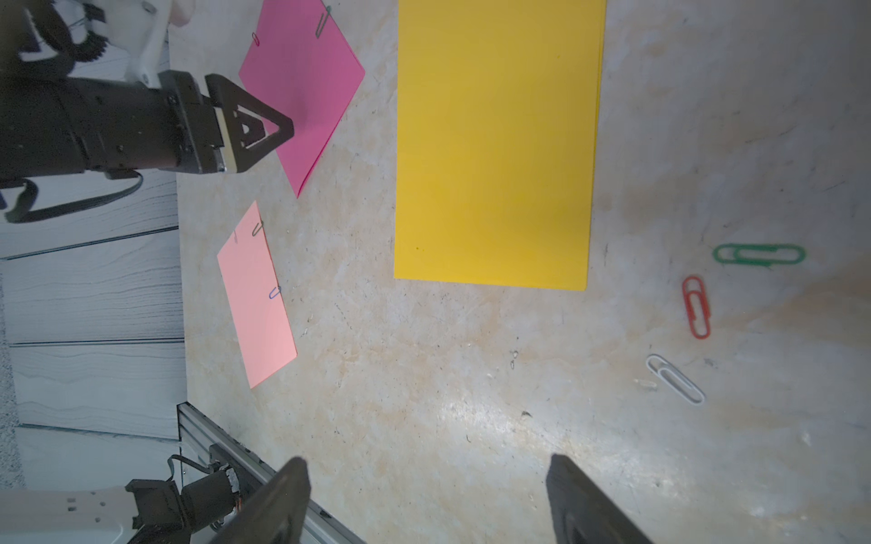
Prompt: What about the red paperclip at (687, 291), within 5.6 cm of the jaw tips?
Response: no

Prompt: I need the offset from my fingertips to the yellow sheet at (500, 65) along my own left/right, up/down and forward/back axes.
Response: 4.2 cm right / 12.0 cm up / 16.8 cm forward

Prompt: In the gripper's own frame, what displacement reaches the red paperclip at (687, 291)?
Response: 12.1 cm right / 2.2 cm up / 6.7 cm forward

